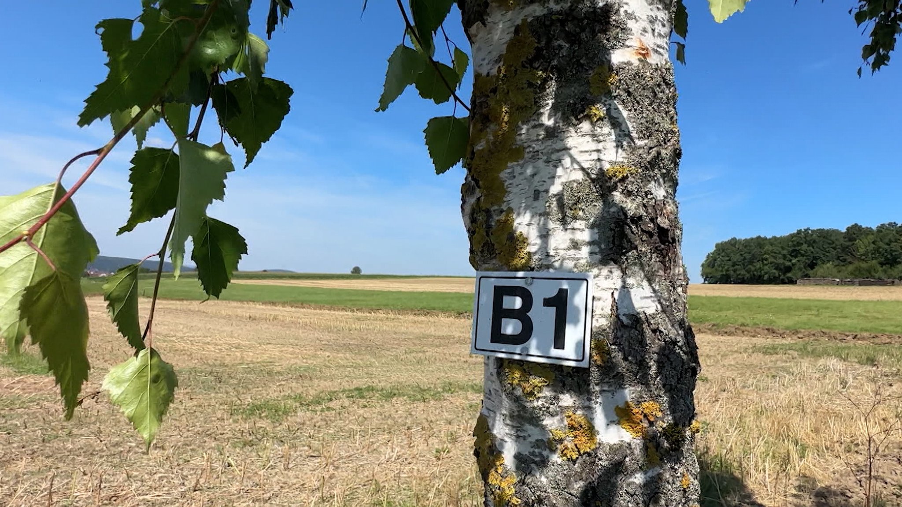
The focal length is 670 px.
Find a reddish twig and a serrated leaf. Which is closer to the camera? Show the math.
Reddish twig: at (157, 285), depth ≈ 31.7 cm
Serrated leaf: at (60, 331), depth ≈ 22.9 cm
Depths: 22.9 < 31.7
Answer: serrated leaf
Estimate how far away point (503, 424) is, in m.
0.406
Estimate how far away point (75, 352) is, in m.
0.235
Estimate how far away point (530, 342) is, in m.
0.397
